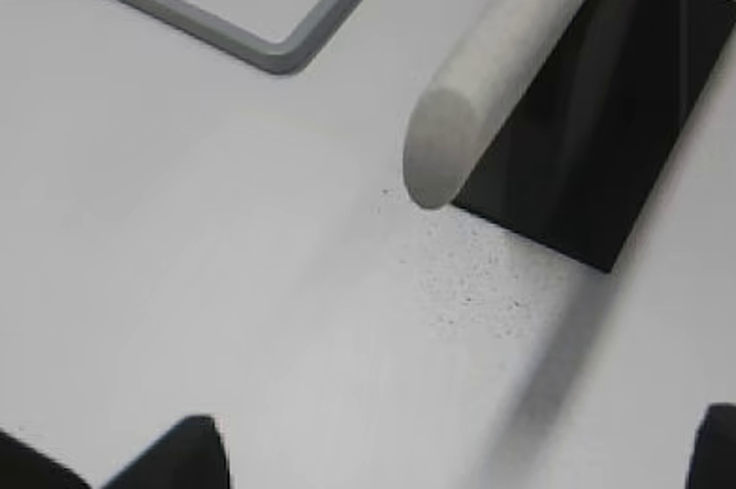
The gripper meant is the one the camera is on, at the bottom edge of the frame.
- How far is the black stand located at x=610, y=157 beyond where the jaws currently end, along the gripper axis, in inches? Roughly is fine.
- Roughly 11 in ahead of the tips.
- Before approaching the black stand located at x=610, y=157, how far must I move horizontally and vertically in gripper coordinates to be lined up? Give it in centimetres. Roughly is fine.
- Shift 7 cm to the right and 4 cm down.
